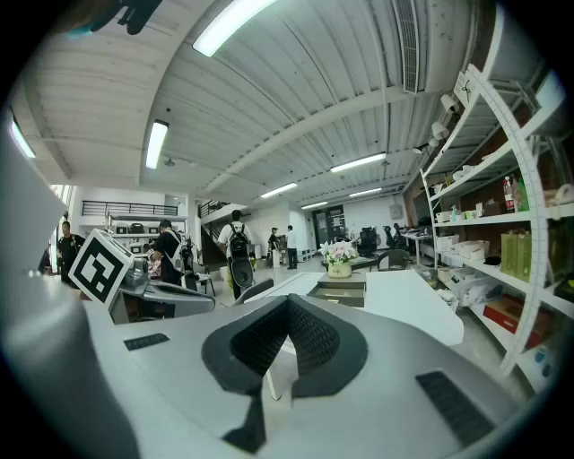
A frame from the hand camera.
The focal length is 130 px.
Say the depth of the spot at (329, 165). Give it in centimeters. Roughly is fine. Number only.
331

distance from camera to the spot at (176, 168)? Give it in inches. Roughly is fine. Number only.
94

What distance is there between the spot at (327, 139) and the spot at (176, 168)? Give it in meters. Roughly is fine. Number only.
3.30

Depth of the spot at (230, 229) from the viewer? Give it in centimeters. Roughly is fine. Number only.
222

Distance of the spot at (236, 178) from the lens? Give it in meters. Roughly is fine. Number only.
3.40

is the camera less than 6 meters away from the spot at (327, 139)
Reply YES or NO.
YES

